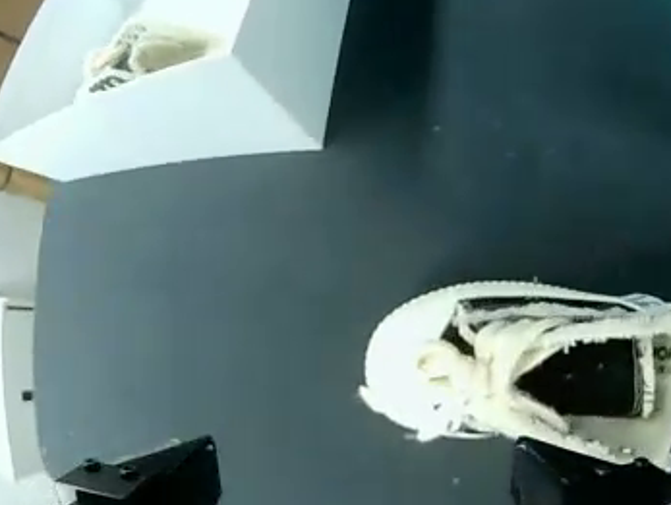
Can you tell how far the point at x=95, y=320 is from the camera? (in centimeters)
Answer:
Measured from the camera, the point at x=95, y=320 is 38.7 cm away.
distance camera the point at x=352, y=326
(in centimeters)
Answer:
The depth of the point at x=352, y=326 is 29.3 cm.
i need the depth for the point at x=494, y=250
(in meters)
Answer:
In camera coordinates, the point at x=494, y=250 has a depth of 0.269 m.
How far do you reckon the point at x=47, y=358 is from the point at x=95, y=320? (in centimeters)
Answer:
The estimated distance from the point at x=95, y=320 to the point at x=47, y=358 is 12.8 cm.
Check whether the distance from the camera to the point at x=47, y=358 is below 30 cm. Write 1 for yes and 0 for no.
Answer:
0
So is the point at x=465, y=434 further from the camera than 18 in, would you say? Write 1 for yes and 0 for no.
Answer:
0
